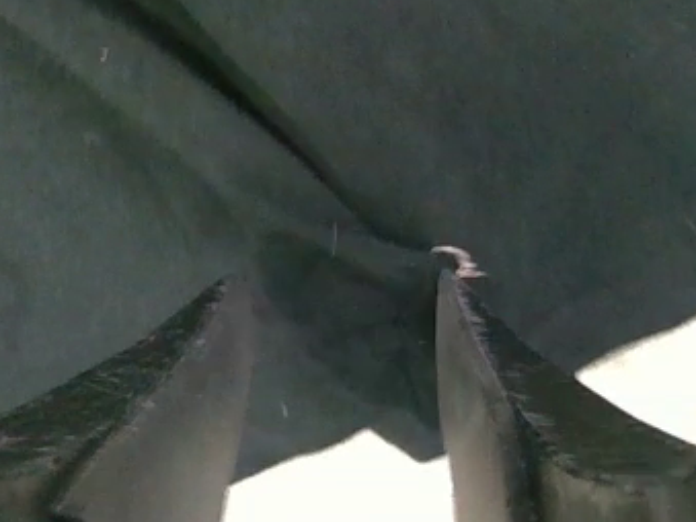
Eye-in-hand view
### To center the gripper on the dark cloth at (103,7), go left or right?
left

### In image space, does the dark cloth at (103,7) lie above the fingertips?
yes

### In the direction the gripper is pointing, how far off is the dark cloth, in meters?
0.025 meters

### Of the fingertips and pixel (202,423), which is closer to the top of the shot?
the fingertips

